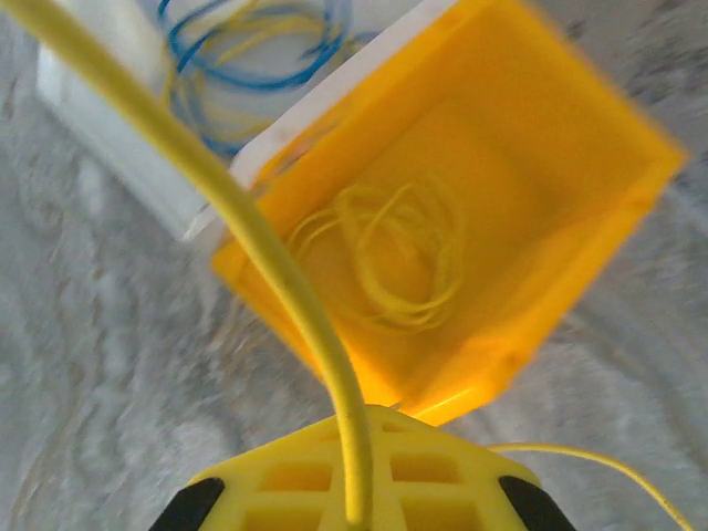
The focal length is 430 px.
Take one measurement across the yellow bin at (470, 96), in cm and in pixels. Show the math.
Actual size: about 13.2 cm
Opposite edges: (322, 83), (564, 313)
Apparent size = sqrt((564 - 322)^2 + (313 - 83)^2) = 334 px
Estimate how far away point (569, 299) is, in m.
0.169
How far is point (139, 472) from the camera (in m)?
0.209
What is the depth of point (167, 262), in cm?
23.0
